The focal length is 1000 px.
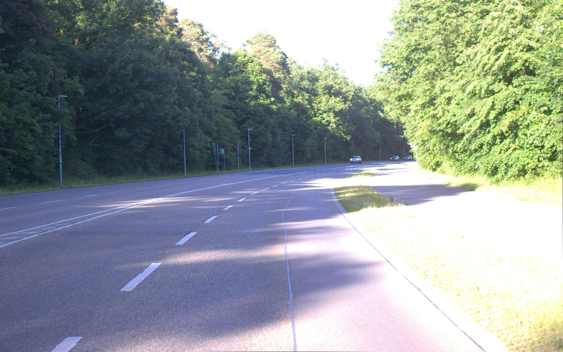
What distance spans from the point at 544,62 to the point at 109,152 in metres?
42.3

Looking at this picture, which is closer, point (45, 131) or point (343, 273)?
point (343, 273)

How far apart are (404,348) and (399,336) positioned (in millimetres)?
530

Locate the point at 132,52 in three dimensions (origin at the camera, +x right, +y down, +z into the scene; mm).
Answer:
(-10078, -8164, 68649)

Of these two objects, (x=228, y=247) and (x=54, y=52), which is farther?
(x=54, y=52)

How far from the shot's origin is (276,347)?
800 centimetres

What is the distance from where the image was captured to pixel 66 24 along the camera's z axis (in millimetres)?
64848

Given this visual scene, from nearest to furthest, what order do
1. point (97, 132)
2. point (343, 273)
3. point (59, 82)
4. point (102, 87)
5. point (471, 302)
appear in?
point (471, 302) < point (343, 273) < point (59, 82) < point (102, 87) < point (97, 132)

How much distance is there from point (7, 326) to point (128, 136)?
67.9 meters

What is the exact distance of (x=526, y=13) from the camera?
40429 millimetres

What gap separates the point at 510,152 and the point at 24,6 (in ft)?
100

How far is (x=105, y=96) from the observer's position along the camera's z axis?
7183cm

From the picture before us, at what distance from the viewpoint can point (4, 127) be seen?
4874cm

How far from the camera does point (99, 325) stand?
8.94 metres

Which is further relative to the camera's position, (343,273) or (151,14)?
(151,14)

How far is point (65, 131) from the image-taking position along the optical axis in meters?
58.6

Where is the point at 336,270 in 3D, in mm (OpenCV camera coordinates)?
(758, 1300, 13419)

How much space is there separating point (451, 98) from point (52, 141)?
22.5 meters

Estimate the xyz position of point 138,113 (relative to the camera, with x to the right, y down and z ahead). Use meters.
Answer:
(-9.91, -4.11, 70.49)

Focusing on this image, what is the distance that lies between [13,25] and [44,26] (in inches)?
84.4

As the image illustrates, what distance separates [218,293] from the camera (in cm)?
1108

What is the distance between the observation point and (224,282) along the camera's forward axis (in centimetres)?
1207

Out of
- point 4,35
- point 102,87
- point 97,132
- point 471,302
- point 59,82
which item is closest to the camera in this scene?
point 471,302
